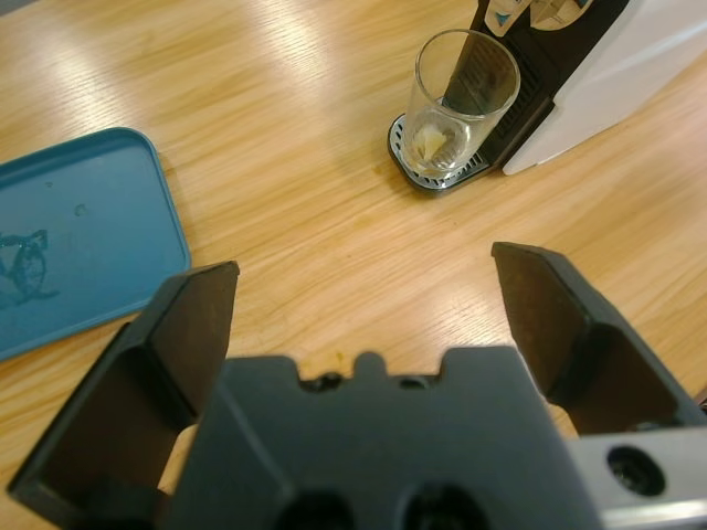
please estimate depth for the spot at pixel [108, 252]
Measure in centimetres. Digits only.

28.0

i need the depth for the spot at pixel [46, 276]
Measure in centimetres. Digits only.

27.2

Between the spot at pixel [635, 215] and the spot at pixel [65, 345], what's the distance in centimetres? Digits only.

54.4

